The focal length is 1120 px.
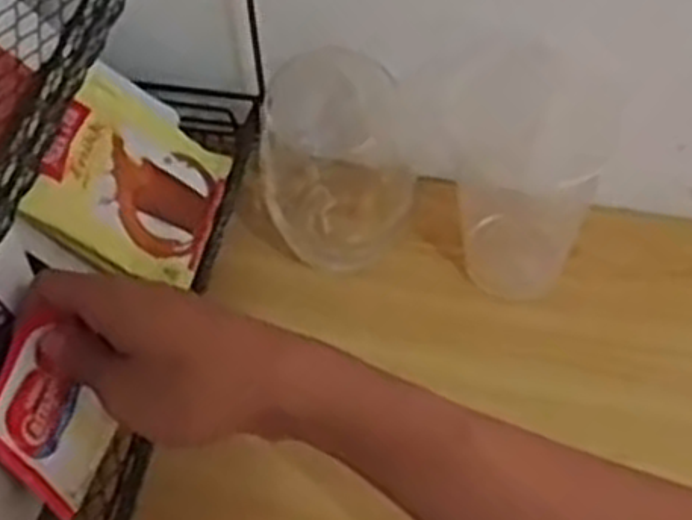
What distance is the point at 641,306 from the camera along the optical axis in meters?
0.625

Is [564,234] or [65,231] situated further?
[564,234]

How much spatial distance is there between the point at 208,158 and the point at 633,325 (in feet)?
0.833

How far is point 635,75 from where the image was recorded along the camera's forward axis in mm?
567

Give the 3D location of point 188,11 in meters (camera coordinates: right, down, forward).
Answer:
(-0.086, -0.136, 0.609)

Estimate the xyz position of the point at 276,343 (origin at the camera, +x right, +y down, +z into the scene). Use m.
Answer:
(-0.027, 0.033, 0.439)

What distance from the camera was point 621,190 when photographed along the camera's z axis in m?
0.641

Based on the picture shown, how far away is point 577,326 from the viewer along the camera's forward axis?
621mm

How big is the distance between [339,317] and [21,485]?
19.8 cm

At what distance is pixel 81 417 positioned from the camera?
0.521 m

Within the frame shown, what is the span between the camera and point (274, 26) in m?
0.574

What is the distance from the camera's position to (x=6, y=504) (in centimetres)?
49.5

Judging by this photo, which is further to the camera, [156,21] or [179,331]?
[156,21]

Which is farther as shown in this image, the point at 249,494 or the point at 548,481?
the point at 249,494

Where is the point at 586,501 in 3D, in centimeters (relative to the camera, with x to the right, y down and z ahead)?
(8.6, 8.6, 40.3)

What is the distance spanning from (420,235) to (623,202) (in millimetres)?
118

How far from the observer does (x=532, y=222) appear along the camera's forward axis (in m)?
0.642

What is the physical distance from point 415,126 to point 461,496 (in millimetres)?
250

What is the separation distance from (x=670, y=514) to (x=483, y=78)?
26.4 centimetres

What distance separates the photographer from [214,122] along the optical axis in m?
0.663

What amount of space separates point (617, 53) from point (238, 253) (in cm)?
23.7

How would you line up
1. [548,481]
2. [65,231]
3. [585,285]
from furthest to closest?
[585,285]
[65,231]
[548,481]

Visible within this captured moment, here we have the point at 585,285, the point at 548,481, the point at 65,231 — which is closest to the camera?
the point at 548,481
